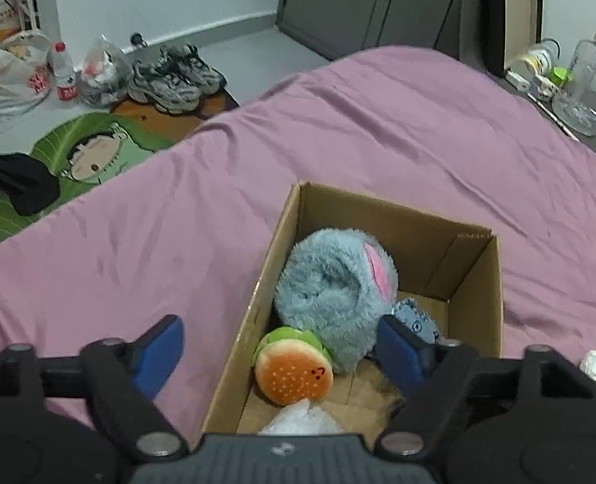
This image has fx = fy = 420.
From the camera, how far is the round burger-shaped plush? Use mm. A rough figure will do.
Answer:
249
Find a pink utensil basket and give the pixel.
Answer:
Not in frame.
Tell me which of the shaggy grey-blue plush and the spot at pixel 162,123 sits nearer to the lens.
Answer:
shaggy grey-blue plush
